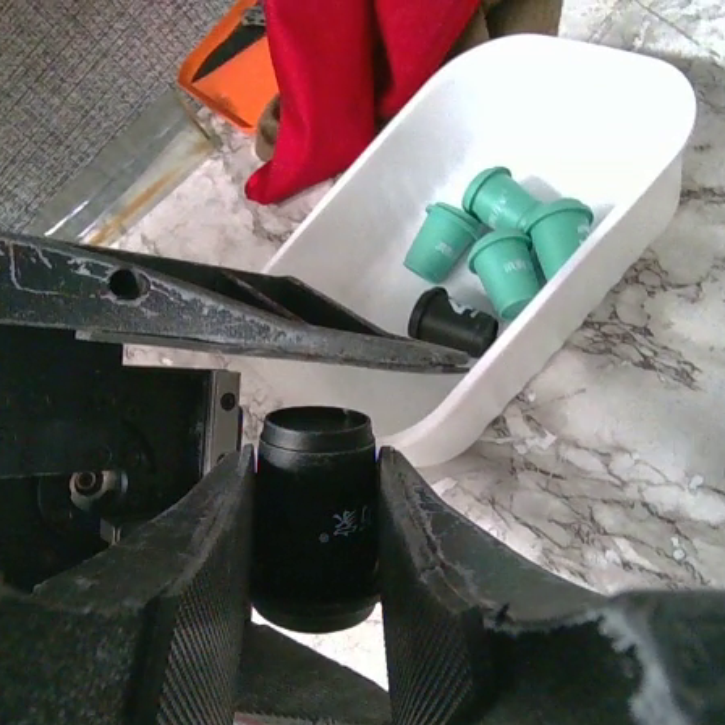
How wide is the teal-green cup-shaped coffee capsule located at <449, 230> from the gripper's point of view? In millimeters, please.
30 millimeters.
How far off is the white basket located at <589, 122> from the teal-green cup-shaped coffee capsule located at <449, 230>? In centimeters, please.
10.2 centimeters.
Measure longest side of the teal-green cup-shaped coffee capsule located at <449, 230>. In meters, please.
0.045 meters.
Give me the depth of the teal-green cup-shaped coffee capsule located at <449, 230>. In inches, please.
14.5 inches.
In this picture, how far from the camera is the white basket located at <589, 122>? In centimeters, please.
36.4 centimeters.
